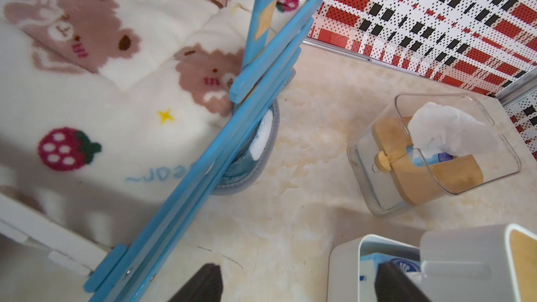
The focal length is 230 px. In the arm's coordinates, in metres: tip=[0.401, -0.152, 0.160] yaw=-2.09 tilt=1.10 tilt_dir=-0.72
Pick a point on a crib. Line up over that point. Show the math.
Crib: at (120, 270)
Going straight down, the gripper lands at: (238, 295)
Error right in the picture ≈ -0.074 m
Error up in the picture ≈ 0.004 m
Picture right, in the arm's axes = (cos(yaw), sin(yaw)) = (cos(-2.09), sin(-2.09)) = (-0.496, -0.868)
Picture up, in the arm's axes = (-sin(yaw), cos(yaw)) = (0.868, -0.496)
Move = error right × picture right + error up × picture up = -0.074 × (-0.496, -0.868) + 0.004 × (0.868, -0.496) = (0.040, 0.062) m
Target = tip + move = (0.401, -0.152) + (0.040, 0.062) = (0.441, -0.090) m
Length of the move = √(0.040² + 0.062²) = 0.074 m
Lined up before moving (within 0.02 m)? 0.074 ≥ 0.02, so no
